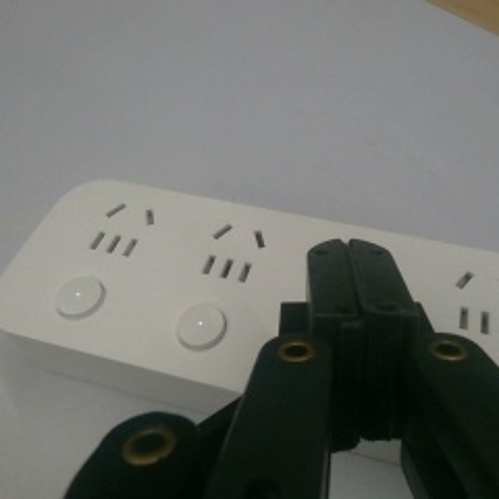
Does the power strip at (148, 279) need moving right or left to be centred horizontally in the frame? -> right
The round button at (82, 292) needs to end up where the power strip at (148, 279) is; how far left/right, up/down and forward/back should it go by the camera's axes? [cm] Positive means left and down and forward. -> [-2.0, -0.4, 0.4]
